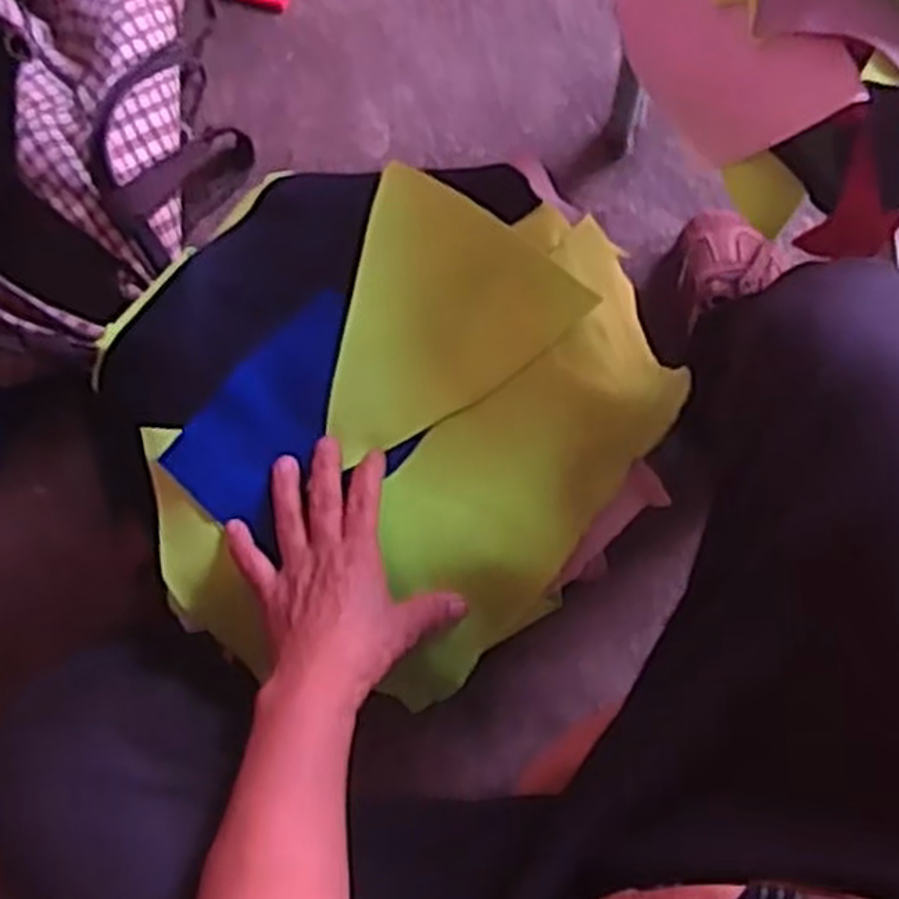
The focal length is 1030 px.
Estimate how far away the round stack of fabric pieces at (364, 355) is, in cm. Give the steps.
Edges: (95, 396), (688, 396)
True size ≈ 35.8 cm
Size in pixels = 688 - 95 = 593 px
Depth = focal length × true size / size in pixels = 1030 × 35.8 / 593 = 62.2 cm
